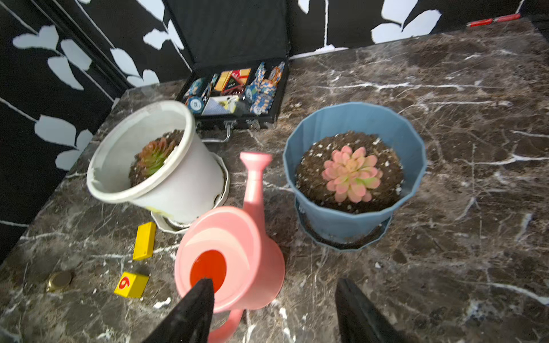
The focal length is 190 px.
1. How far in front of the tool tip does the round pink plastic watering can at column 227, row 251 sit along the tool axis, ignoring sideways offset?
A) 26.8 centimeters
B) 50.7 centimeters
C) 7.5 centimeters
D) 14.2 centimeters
C
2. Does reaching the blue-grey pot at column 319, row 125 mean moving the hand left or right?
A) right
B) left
A
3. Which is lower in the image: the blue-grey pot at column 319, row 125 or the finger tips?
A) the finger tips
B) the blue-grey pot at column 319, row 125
A
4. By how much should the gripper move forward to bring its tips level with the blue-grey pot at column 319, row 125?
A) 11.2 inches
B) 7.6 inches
B
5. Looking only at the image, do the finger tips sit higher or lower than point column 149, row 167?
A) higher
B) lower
B
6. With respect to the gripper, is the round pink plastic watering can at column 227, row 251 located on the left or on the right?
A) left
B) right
A
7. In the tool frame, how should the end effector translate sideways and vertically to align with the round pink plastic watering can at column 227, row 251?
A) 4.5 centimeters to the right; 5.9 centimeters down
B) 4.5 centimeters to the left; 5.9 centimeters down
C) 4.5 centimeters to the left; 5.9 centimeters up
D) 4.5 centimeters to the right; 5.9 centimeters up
B
